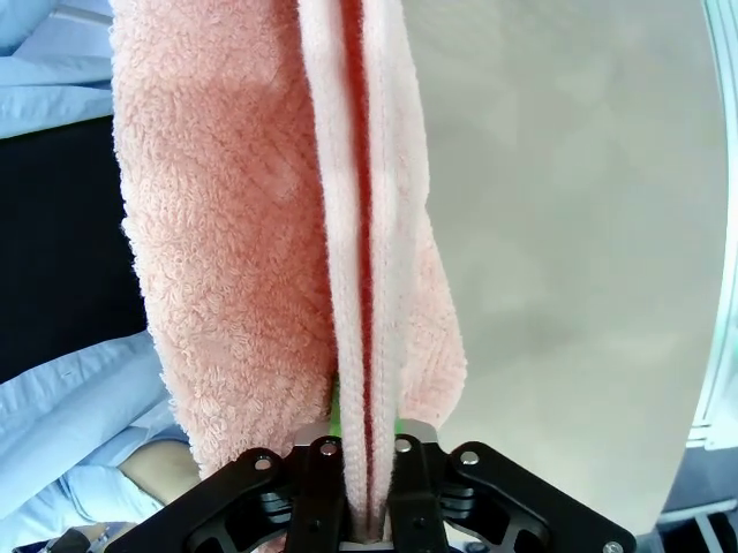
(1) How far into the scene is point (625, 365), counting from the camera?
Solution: Looks like 44.5 cm.
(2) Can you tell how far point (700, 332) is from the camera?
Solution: It's 40.7 cm away.
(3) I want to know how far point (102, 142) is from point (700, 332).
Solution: I get 71.9 cm.
